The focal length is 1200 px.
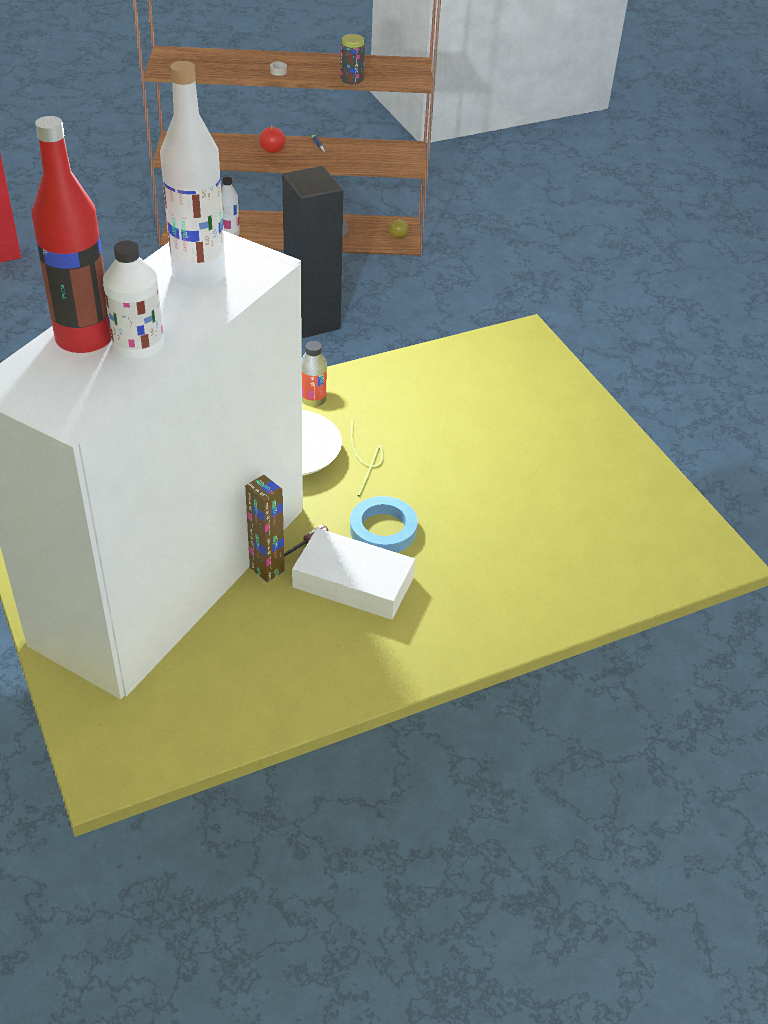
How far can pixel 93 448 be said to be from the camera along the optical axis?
1.46 meters

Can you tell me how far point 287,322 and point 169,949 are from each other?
1.18 meters

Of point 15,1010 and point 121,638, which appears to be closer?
point 121,638

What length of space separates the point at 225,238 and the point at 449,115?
2784mm

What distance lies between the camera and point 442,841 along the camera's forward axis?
7.735 feet

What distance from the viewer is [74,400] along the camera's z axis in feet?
4.89

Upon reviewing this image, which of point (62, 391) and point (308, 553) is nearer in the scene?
point (62, 391)

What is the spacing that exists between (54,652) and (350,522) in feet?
1.74

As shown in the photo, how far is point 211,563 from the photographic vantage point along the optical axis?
185.7 cm

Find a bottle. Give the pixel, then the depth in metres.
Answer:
(192, 188), 1.564 metres

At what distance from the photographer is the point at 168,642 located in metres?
1.84

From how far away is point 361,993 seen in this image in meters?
2.14

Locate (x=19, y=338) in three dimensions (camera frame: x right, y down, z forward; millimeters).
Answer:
(-1046, -498, 3439)

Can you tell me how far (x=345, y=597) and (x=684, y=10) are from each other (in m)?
4.36

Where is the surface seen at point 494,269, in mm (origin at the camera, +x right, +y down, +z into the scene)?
(350, -767, 3791)

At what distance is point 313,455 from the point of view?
2175 mm

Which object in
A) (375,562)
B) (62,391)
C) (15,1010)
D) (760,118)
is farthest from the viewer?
(760,118)

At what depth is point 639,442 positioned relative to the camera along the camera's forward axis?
224.5 cm
